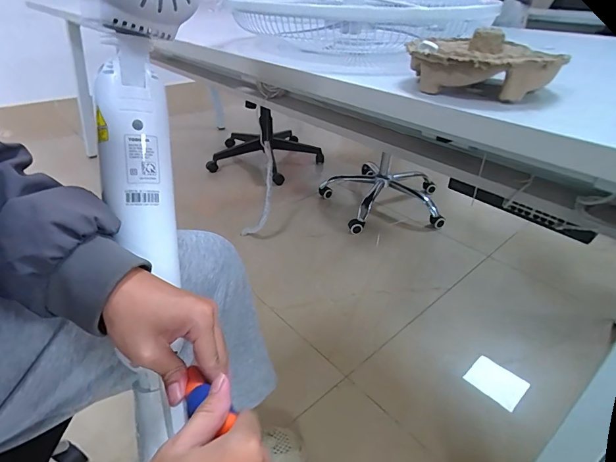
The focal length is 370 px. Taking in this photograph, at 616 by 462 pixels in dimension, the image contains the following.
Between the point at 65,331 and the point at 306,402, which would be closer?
the point at 65,331

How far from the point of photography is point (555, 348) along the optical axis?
1.029 meters

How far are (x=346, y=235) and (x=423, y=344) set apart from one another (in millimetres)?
572

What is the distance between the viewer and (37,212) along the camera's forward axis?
0.301m

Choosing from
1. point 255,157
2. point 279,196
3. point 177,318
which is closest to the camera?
point 177,318

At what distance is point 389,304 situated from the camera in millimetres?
1206

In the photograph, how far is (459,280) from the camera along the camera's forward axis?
1.287 m

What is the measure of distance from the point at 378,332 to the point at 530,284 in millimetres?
596

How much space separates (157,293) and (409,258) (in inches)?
46.77

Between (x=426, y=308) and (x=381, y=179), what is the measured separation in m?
0.668

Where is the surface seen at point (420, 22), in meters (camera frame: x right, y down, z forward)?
(0.146, -0.271, 0.483)

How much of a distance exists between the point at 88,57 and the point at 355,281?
1711mm

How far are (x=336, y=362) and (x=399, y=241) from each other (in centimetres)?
65.3

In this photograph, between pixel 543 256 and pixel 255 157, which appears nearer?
pixel 543 256

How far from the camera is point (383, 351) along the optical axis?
1041 mm

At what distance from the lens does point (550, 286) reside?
1253 mm

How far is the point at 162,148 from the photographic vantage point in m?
0.391

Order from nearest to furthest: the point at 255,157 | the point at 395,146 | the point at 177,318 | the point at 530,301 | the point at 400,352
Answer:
the point at 177,318, the point at 395,146, the point at 400,352, the point at 530,301, the point at 255,157

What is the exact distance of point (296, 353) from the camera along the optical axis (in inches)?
39.74

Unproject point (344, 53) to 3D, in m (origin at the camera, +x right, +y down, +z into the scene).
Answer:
(0.056, -0.272, 0.569)

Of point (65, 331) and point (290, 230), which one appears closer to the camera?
point (65, 331)

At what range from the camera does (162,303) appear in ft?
1.040

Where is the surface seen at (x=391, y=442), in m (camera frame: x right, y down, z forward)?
(0.189, 0.476, 0.836)
